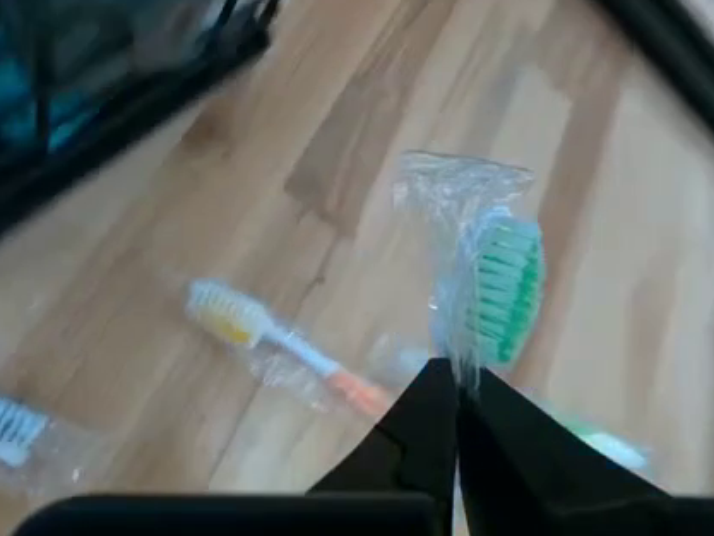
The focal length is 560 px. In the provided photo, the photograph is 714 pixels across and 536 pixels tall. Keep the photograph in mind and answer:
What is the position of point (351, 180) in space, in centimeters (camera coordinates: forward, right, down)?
(26.4, -0.2, -4.1)

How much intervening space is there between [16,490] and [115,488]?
0.03 meters

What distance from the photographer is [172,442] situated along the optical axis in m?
0.20

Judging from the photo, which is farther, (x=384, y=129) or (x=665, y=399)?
(x=665, y=399)

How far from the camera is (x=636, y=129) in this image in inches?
15.55

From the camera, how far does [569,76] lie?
0.37m

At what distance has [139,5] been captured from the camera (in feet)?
0.46

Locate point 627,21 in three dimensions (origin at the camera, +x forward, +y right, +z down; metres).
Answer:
(0.411, 0.206, -0.187)

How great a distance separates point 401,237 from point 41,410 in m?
0.16

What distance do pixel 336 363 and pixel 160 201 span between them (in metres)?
0.10

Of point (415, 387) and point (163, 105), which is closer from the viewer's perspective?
point (415, 387)

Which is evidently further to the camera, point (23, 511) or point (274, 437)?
point (274, 437)

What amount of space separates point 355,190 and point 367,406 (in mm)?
99

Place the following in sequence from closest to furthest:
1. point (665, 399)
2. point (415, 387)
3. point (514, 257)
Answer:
point (415, 387) → point (514, 257) → point (665, 399)

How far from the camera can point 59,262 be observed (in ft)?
0.65

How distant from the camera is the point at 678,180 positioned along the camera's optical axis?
40.8 cm

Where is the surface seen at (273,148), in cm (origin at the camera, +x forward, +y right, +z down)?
(24.8, -3.6, -5.2)

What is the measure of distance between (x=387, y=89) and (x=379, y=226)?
2.98 inches

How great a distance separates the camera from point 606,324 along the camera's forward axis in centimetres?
32.7

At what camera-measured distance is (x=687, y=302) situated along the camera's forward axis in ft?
1.23

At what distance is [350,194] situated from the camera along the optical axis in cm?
26.1

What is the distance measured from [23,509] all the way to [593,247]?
1.021ft

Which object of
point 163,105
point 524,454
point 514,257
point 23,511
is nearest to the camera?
point 524,454
